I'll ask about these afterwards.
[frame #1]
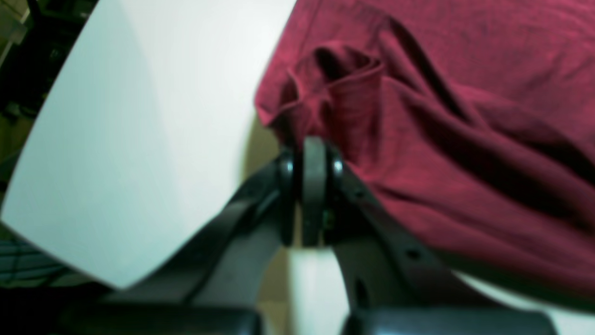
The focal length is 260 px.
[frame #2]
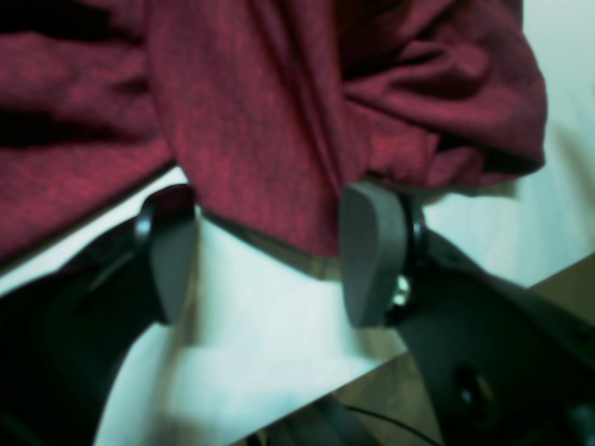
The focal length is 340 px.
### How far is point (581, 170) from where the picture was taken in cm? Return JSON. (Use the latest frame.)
{"value_cm": 20.7}

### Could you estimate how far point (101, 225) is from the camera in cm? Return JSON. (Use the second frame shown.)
{"value_cm": 11.2}

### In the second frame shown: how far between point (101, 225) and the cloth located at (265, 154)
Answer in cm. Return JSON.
{"value_cm": 6.2}

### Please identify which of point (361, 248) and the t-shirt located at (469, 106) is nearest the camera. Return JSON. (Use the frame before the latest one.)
{"value": "point (361, 248)"}

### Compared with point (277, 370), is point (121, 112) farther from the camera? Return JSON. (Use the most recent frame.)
{"value": false}

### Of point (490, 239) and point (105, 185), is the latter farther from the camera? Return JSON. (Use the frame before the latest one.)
{"value": true}

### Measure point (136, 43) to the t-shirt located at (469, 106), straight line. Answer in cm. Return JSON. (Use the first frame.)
{"value_cm": 23.6}

